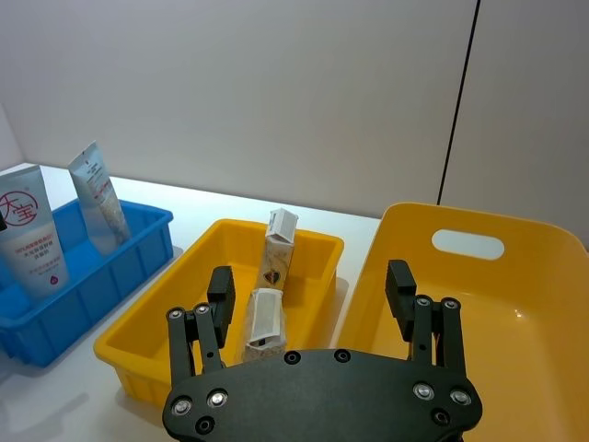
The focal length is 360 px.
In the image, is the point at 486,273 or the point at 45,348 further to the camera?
the point at 486,273

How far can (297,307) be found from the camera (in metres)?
0.454

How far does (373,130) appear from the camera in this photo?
1.871ft

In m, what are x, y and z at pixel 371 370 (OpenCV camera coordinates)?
(0.024, 0.048, 0.115)

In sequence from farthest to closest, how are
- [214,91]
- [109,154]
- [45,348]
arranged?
[109,154] > [214,91] > [45,348]

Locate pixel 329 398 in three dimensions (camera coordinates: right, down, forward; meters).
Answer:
(0.010, 0.053, 0.108)

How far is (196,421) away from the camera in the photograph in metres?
0.104

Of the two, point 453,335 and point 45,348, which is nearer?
point 453,335

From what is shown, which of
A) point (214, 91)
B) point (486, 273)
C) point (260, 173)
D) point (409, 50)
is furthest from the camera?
point (260, 173)

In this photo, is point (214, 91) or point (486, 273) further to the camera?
point (214, 91)

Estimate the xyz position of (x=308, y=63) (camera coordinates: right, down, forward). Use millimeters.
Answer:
(19, -240, 550)

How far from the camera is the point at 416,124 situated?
543mm

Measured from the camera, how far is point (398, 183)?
0.604 meters

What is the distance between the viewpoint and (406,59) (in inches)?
19.74

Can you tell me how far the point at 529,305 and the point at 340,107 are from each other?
0.377 meters

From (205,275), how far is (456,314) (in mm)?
375

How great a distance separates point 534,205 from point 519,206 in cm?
1.9

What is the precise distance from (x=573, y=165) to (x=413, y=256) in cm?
26.2

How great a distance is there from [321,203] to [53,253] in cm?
42.6

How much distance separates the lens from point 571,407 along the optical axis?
317 mm

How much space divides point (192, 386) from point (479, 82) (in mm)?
522

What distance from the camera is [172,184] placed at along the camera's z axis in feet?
2.507

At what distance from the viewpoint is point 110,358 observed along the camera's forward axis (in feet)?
1.000
